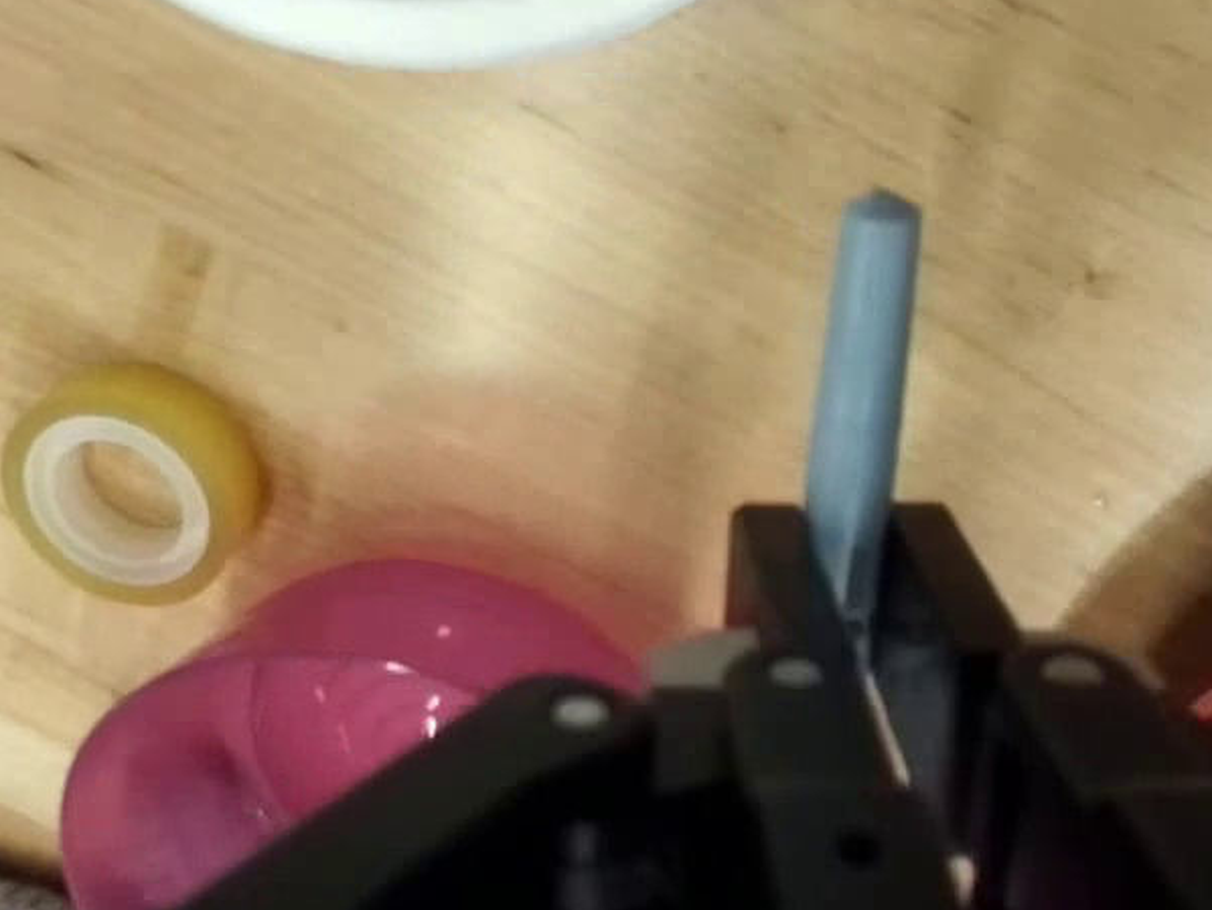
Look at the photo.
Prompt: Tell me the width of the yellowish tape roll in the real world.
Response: around 4.4 cm

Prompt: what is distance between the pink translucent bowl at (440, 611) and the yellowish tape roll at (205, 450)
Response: around 5.2 cm

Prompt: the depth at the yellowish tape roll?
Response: around 26.5 cm

